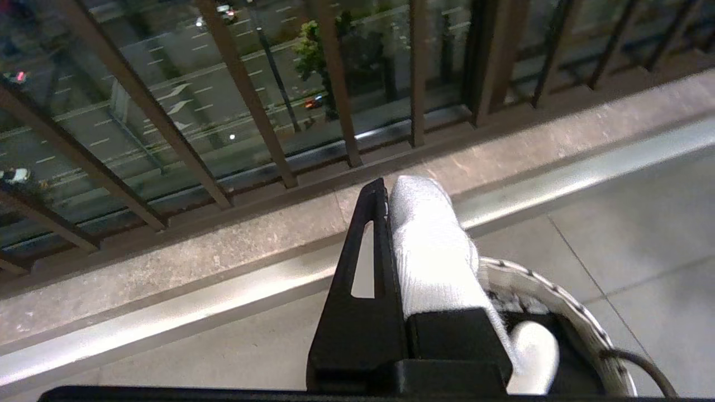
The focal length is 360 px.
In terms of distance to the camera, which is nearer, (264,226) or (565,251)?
(264,226)

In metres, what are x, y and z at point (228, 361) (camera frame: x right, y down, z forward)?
(-0.301, 0.376, 0.863)

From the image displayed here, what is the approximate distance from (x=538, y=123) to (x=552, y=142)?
0.050 metres

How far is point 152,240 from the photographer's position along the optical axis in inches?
27.00

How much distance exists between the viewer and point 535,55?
2.163ft

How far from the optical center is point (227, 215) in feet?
2.269

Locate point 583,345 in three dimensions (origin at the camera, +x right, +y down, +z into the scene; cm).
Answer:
(30.5, 18.9, 47.6)

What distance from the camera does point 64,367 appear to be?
843 mm

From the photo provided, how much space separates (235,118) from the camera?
566mm

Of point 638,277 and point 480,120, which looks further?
point 638,277

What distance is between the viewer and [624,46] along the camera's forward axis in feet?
2.328

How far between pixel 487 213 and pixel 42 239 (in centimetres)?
91.1

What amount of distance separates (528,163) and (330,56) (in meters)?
0.449

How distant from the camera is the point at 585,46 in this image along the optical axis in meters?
0.682

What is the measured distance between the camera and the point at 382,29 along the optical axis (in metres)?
0.524

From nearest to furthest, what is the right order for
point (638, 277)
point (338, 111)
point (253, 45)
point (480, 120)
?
point (253, 45) → point (338, 111) → point (480, 120) → point (638, 277)

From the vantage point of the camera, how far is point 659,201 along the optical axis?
917mm

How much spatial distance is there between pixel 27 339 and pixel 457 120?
914 mm

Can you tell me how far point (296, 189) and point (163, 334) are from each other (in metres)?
0.508

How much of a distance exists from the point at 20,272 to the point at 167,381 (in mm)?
396

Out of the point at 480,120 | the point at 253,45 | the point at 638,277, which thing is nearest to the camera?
the point at 253,45

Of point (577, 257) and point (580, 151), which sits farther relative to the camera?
point (577, 257)

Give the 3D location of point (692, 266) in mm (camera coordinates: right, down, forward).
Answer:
(786, 143, 827)
